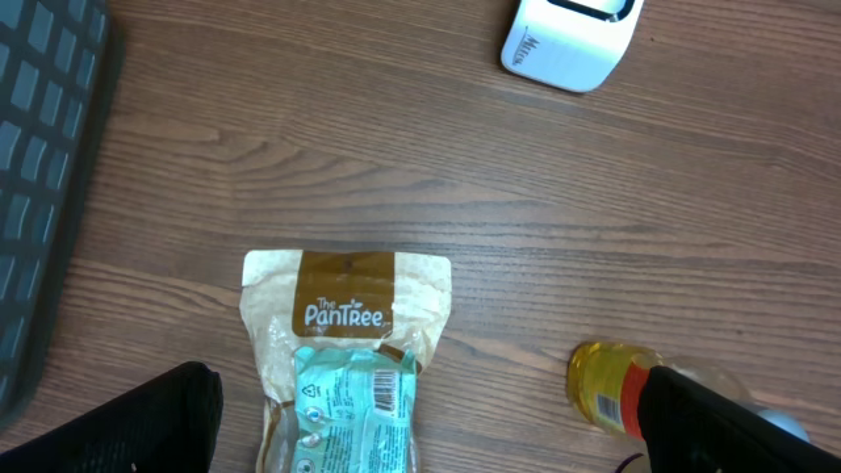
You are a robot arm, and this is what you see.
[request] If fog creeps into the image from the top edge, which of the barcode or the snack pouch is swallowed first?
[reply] The snack pouch.
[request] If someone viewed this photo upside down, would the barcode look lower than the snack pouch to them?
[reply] No.
